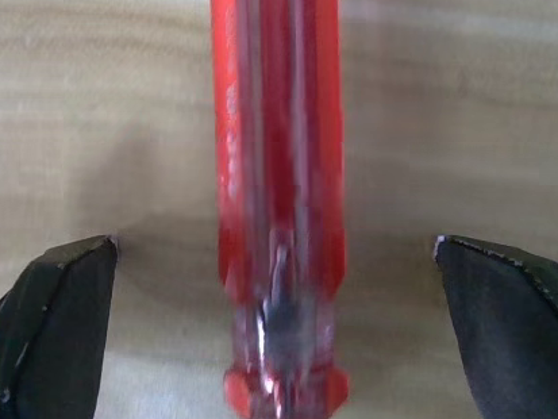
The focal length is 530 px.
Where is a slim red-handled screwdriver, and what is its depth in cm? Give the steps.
Position in the image: (277, 193)
Opposite edges: (219, 225), (344, 222)
Span in pixels = √((344 − 219)² + (225 − 222)²) = 125 px
Real span ≈ 2.3 cm
Distance from the camera = focal length × real span ÷ span in pixels = 530 × 2.3 ÷ 125 = 9.8 cm
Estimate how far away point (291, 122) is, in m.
0.09
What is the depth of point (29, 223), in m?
0.11
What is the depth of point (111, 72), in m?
0.11
